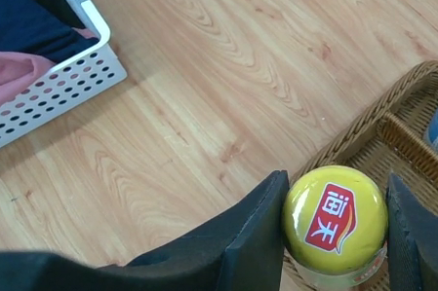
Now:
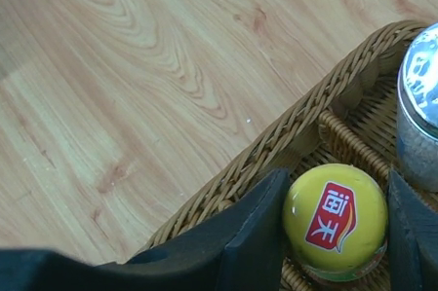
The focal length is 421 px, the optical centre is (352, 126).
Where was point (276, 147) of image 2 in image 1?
[359, 132]
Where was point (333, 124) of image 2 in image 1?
[393, 119]
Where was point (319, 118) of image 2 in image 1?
[384, 115]
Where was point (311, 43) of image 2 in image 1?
[362, 70]
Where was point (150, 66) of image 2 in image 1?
[251, 79]
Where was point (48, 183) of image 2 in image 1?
[184, 154]
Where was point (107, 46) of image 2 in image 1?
[219, 63]
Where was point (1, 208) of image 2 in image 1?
[151, 170]
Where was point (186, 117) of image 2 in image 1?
[280, 114]
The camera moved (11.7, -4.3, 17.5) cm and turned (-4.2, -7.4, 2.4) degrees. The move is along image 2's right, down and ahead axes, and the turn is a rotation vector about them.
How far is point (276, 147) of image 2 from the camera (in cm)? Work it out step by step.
Same point in image 1: (359, 132)
Lens distortion: small
Corrected for the turn = (359, 132) rotated by (4.2, 7.4, -2.4) degrees = (413, 100)
Disparity in x = 413 - 276 = 137 px
Pixels from centre = 413 - 352 = 61 px
Depth = (focal length * move right - pixels from centre * move ahead) / disparity = (421 * 11.7 - 61 * 17.5) / 137 = (4925.7 - 1067.5) / 137 = 3858.2 / 137 = 28.2 cm
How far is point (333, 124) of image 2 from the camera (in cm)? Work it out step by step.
Same point in image 1: (393, 119)
Lens distortion: small
Corrected for the turn = (393, 119) rotated by (4.2, 7.4, -2.4) degrees = (448, 85)
Disparity in x = 448 - 333 = 115 px
Pixels from centre = 448 - 352 = 96 px
Depth = (focal length * move right - pixels from centre * move ahead) / disparity = (421 * 11.7 - 96 * 17.5) / 115 = (4925.7 - 1680) / 115 = 3245.7 / 115 = 28.2 cm
